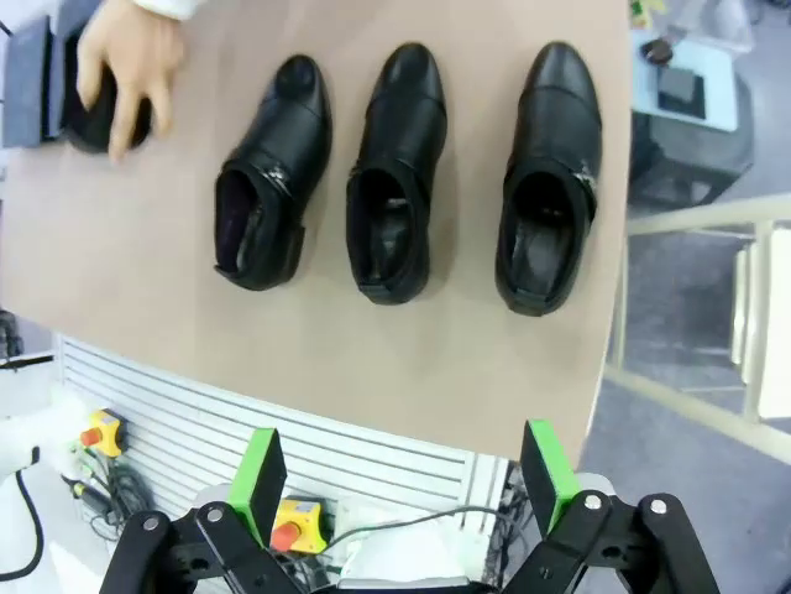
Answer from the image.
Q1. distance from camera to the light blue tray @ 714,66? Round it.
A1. The camera is 69 cm from the light blue tray @ 714,66.

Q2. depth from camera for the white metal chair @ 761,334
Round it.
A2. That's 55 cm.

